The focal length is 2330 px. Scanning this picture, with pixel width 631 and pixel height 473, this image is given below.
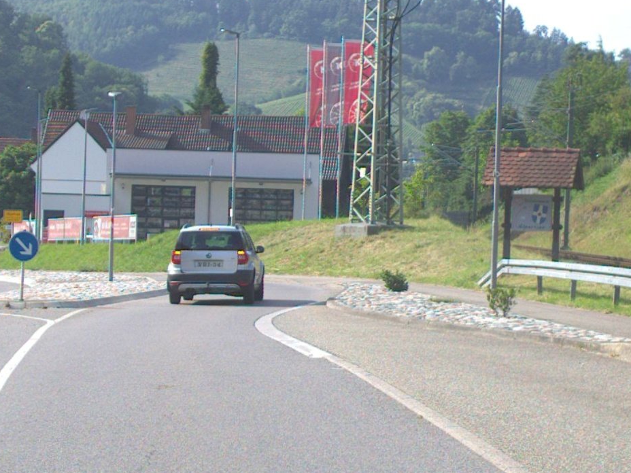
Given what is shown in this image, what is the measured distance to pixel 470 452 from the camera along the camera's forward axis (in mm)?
15437

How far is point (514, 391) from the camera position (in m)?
20.5

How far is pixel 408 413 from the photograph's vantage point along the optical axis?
1836 cm

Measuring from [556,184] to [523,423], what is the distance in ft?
133

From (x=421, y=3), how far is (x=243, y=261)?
31682 millimetres

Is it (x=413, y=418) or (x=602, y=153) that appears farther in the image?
(x=602, y=153)

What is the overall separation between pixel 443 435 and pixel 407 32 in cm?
6122

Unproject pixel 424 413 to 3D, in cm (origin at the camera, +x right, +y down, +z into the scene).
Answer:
(86, 139, 1838)

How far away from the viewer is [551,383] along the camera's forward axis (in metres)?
21.6

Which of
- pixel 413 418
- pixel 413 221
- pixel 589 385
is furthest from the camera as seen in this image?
pixel 413 221

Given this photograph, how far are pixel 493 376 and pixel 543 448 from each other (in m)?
6.94

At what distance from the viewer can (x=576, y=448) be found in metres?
15.5

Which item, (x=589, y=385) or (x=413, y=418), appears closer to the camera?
(x=413, y=418)

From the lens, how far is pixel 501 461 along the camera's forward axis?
14.9 meters

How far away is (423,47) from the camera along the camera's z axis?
77341 millimetres

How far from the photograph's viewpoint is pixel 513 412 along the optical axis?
59.8ft

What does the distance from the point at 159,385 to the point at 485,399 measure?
10.9 feet

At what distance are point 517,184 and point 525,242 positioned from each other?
20.1 ft

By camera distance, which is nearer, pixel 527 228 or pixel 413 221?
pixel 527 228

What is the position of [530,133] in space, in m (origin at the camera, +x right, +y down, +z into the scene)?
(5.32, -2.53, 57.81)

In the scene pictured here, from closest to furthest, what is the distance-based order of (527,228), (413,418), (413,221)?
(413,418), (527,228), (413,221)

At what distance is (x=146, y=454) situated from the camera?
49.9 ft

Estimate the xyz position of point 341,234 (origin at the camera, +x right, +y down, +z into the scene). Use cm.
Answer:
(86, -5, 7726)
